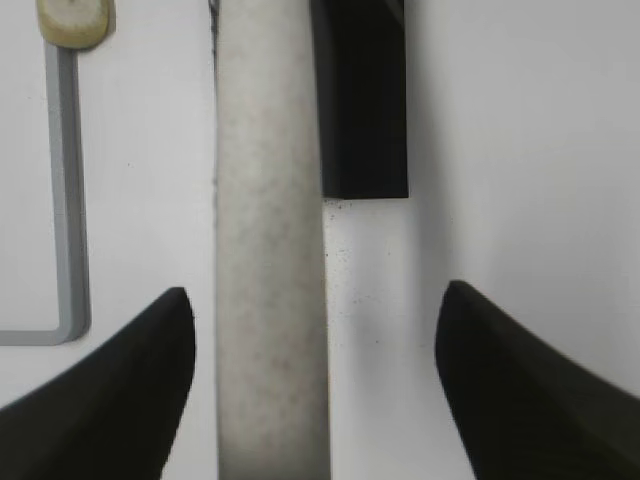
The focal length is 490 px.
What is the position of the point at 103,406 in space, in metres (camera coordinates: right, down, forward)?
(-0.032, 0.027, 0.073)

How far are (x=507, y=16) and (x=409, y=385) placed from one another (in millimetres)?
178

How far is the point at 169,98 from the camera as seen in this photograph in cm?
24.5

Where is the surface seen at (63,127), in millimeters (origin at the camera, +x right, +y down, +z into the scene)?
(-129, -47, 246)

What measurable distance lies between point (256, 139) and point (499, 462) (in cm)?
7.2

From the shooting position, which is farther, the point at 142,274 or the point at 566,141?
the point at 142,274

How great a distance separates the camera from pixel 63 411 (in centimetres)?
7.0

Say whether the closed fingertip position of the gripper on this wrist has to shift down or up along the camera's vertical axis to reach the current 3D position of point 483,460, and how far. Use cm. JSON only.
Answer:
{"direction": "down", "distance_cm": 2.1}

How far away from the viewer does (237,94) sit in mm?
90

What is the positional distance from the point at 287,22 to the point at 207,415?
0.215 m

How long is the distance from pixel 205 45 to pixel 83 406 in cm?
20.5

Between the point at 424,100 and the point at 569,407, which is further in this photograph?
the point at 424,100

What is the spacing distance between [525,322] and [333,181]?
111mm

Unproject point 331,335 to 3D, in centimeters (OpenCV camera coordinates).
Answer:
(0.5, 5.6, 24.1)

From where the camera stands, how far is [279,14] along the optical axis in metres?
0.093

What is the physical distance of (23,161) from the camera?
9.84 inches

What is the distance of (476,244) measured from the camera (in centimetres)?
23.1

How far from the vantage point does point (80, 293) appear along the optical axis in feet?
0.831

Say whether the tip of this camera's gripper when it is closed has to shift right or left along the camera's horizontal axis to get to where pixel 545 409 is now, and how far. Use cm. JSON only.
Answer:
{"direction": "right", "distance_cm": 3.3}

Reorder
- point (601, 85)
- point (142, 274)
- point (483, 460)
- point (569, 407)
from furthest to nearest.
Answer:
point (142, 274) > point (601, 85) > point (483, 460) > point (569, 407)

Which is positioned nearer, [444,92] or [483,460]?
[483,460]

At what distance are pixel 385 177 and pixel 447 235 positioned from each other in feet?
0.133

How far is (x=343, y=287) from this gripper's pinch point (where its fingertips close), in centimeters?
11.9

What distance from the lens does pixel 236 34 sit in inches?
3.63

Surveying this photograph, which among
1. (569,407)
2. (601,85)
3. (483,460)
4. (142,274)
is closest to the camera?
(569,407)

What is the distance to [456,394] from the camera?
0.109 m

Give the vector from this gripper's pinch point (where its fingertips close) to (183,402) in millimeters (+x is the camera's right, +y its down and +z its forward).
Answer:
(-30, 16, -8)
